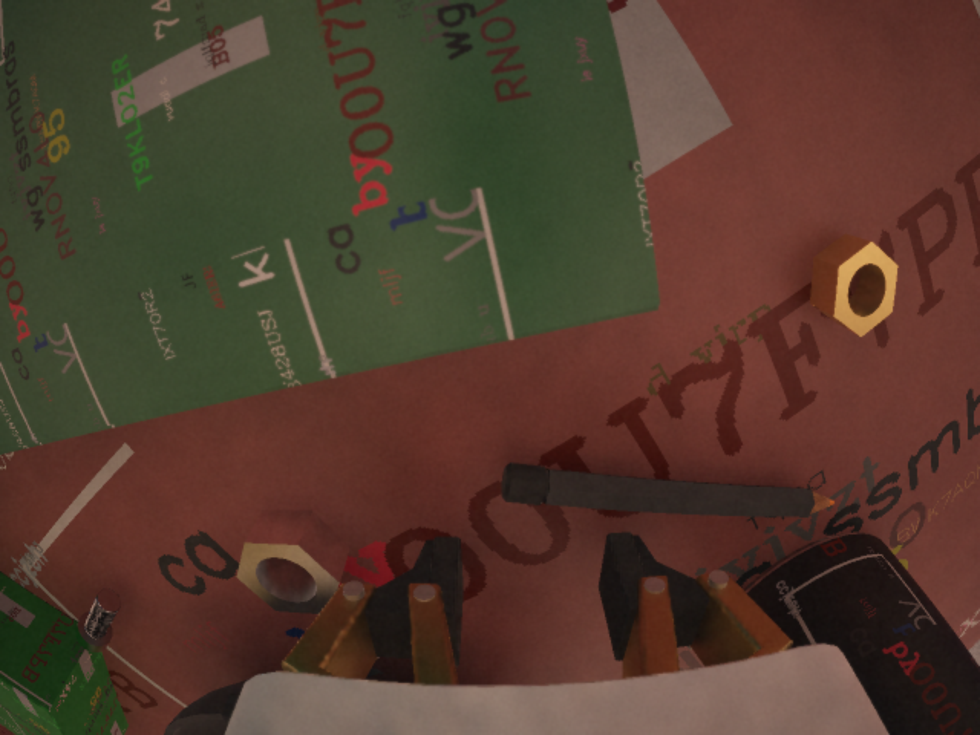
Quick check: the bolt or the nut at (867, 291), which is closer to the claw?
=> The nut.
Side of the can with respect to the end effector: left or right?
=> Right.
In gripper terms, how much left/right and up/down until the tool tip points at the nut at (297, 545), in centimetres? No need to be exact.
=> Left 6 cm, up 1 cm.
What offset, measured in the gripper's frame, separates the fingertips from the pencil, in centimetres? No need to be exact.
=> Right 3 cm, up 2 cm, back 0 cm.
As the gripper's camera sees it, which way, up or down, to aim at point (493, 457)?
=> Up.
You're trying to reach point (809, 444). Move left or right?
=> Right.
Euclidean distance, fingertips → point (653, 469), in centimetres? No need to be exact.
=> 4 cm.
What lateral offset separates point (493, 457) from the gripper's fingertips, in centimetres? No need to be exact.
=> Left 1 cm.
